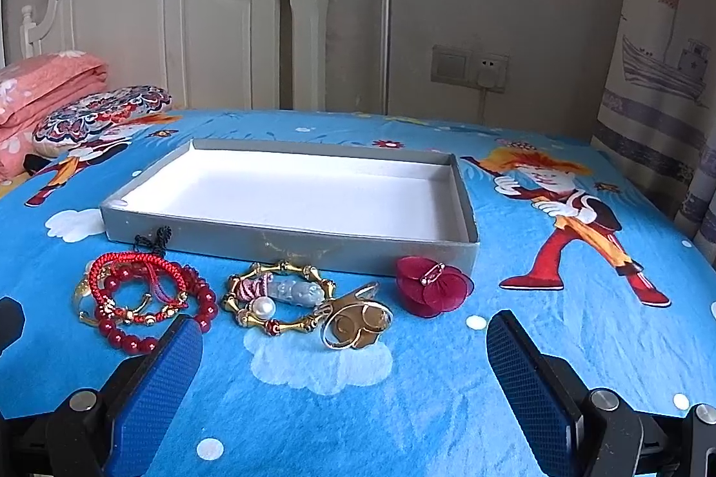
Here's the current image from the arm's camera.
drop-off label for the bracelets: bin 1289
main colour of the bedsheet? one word Blue
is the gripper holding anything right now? No, the jaws are open and empty.
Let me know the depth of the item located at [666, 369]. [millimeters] about 179 mm
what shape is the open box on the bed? It's a shallow rectangle.
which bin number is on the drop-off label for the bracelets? Bin 1289
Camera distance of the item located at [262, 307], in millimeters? about 229 mm
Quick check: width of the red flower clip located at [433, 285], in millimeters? about 44 mm
